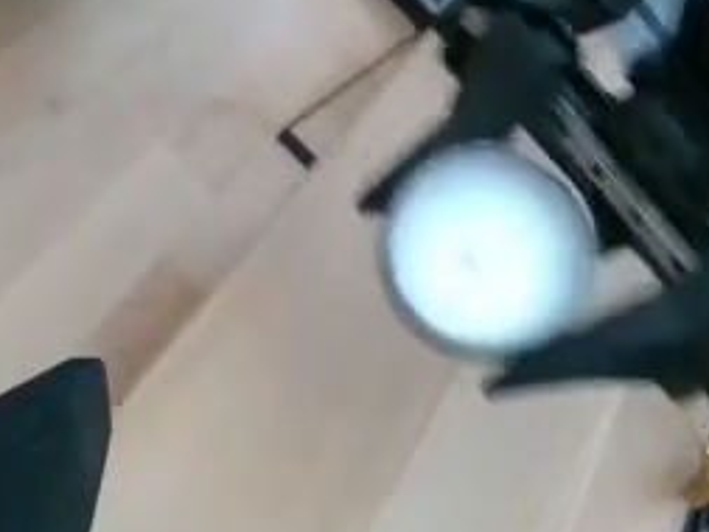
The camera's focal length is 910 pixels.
* **depth excess of the surface at [489, 457] over the surface at [687, 390]:** 12 centimetres.
* **the white candle located at [480, 245] depth from viewpoint:** 26 centimetres.
* **depth of the surface at [130, 351]:** 48 centimetres.
* **the surface at [23, 96] depth:** 48 centimetres.
* **depth reading for the surface at [133, 225]:** 50 centimetres.
* **front-most of the surface at [32, 519], the surface at [522, 214]:** The surface at [32, 519].
